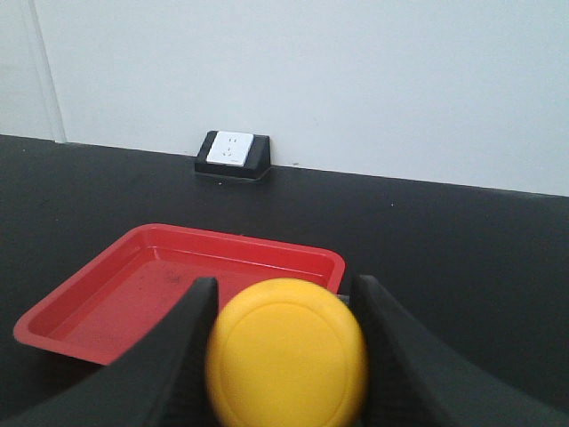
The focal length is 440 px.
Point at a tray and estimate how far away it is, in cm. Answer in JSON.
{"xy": [101, 310], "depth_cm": 55.1}
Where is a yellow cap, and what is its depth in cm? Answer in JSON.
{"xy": [287, 358], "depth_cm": 9.6}
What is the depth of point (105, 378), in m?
0.071
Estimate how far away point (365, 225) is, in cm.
74.1
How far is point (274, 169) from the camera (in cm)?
97.3
